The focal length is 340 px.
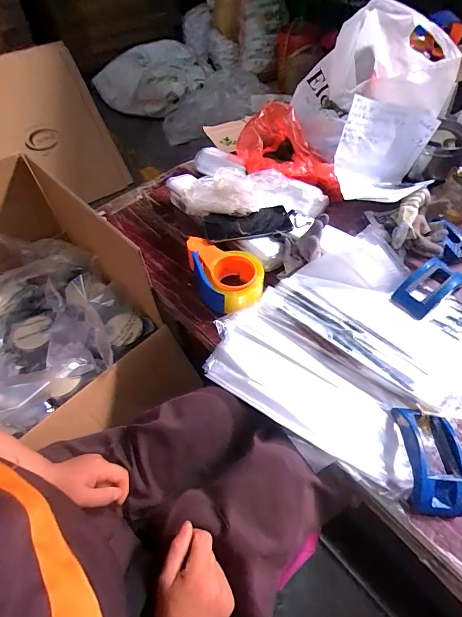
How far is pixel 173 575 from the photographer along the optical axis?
374mm

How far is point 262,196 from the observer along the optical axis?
64.7 centimetres

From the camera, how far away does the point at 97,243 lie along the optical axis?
0.894 meters

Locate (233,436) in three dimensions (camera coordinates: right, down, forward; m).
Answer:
(0.004, 0.192, 0.509)

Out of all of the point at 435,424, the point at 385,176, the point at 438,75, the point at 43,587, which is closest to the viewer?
the point at 43,587

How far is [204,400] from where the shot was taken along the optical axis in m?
0.535

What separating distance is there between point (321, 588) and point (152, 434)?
2.495ft

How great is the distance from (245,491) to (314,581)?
2.375 feet

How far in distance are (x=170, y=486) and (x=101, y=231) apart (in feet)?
2.067

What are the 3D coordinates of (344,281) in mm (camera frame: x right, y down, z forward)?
(206, -49, 614)

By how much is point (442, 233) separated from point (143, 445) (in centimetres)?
65.2

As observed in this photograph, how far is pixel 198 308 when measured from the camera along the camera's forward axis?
625 mm

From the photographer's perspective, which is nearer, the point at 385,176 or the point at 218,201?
the point at 218,201

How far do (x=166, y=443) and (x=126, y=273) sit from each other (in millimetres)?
564

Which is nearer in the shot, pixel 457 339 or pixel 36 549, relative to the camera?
pixel 36 549

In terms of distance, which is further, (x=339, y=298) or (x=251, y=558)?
(x=339, y=298)

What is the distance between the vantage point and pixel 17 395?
0.628 m

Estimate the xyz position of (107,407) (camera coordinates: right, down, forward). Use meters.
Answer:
(-0.250, 0.199, 0.684)

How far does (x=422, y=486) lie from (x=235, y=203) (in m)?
0.535

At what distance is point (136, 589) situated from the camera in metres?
0.394

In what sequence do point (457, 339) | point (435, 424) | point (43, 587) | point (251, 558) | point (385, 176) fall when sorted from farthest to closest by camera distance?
point (385, 176) > point (457, 339) > point (435, 424) > point (251, 558) > point (43, 587)

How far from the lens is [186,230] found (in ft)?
2.464

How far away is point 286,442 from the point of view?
1.600 ft
